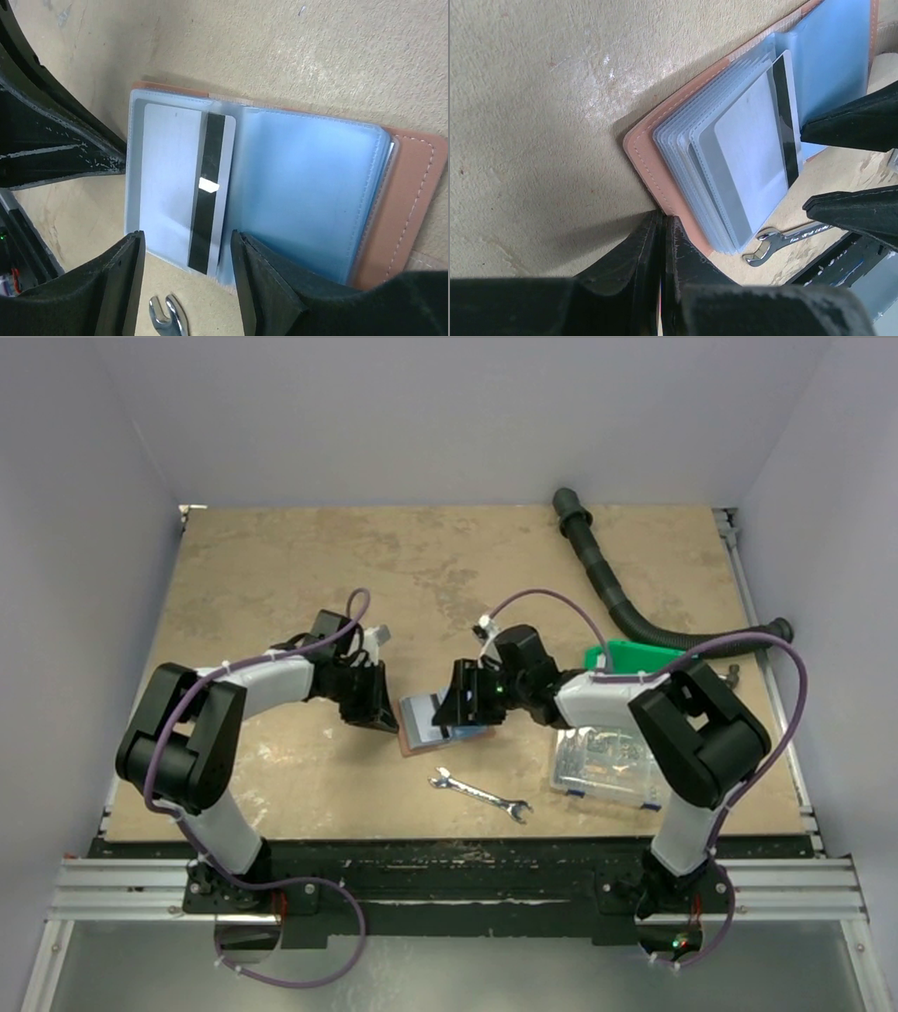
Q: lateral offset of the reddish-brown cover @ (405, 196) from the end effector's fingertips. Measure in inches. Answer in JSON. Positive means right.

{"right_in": 3.1}

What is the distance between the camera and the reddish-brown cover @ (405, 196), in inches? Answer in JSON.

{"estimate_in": 4.2}

